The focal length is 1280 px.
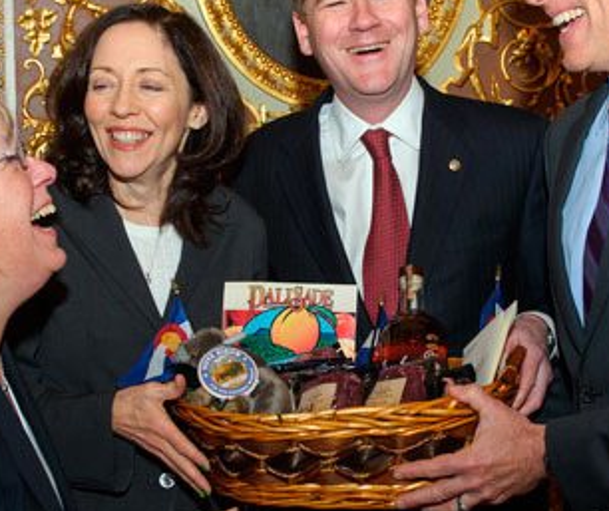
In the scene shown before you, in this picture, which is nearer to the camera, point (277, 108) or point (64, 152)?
point (64, 152)

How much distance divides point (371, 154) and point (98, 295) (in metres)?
0.65

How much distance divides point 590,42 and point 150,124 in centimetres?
87

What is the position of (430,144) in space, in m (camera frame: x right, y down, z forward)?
(0.26, -0.23, 2.63)

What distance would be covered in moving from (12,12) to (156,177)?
1.50m

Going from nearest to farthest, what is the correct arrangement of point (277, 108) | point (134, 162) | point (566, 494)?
point (566, 494) < point (134, 162) < point (277, 108)

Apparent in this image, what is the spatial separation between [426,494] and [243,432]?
30cm

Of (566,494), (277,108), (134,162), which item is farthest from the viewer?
(277,108)

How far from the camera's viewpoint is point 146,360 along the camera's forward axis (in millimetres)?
2322

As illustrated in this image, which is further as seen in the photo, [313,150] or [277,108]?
[277,108]

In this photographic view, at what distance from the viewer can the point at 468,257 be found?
2.57 m

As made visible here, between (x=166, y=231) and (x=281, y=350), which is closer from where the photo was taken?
(x=281, y=350)

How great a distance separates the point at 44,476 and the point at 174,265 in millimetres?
687

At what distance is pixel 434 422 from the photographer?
191 centimetres

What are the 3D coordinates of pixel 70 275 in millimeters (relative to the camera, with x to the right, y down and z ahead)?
(-447, 38, 2443)

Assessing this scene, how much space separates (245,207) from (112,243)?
1.01 ft

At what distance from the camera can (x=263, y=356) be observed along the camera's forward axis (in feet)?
6.96

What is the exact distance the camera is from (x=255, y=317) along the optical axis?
7.23 feet

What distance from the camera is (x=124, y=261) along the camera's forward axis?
2453mm

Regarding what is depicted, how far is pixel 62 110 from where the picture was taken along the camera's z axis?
263cm

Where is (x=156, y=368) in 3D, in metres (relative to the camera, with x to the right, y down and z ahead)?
(-0.27, 0.21, 2.31)

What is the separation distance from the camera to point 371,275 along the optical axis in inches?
102

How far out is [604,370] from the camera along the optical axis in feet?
6.91
